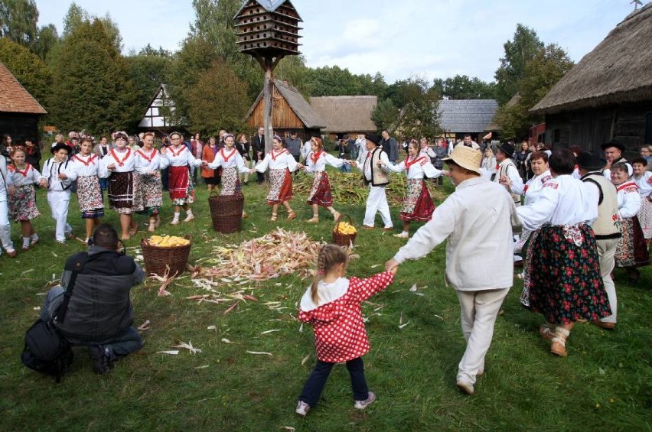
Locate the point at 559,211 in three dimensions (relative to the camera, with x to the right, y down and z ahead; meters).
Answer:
(2.22, -0.04, 4.23)

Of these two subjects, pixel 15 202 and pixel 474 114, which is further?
pixel 474 114

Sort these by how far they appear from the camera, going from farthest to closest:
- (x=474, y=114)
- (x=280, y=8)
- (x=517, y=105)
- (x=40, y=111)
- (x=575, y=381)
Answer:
(x=474, y=114), (x=517, y=105), (x=40, y=111), (x=280, y=8), (x=575, y=381)

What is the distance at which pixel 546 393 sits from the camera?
12.5 feet

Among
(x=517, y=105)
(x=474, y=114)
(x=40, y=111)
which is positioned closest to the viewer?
(x=40, y=111)

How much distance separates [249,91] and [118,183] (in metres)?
33.5

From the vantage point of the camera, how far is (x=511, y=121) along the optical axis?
32125mm

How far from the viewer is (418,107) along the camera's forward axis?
1093 inches

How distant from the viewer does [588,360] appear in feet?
14.2

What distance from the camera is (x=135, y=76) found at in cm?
5325

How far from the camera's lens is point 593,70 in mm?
14656

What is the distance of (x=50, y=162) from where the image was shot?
825cm

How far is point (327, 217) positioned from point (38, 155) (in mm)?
12045

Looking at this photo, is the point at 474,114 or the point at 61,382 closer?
the point at 61,382

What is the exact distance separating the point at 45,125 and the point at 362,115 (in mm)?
35415

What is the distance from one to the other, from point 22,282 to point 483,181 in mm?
6539

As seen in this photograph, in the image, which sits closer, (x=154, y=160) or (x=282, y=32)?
(x=154, y=160)

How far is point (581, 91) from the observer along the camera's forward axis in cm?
1413

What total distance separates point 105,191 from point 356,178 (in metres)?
8.55

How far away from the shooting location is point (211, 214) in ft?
30.0

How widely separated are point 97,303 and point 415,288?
13.0ft

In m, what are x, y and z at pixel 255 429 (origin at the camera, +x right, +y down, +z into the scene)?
(-0.54, 1.64, 3.42)

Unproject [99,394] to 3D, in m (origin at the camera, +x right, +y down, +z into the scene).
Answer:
(-1.95, 1.53, 3.84)
